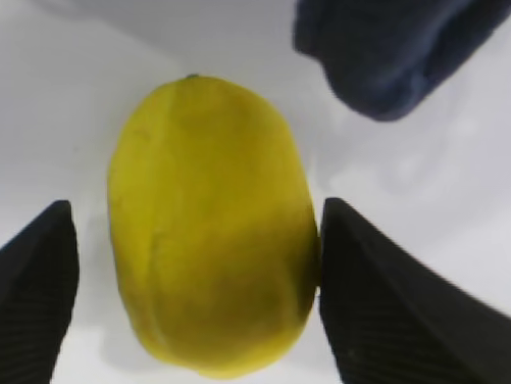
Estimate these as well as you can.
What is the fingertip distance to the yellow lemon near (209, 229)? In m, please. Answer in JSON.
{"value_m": 0.020}
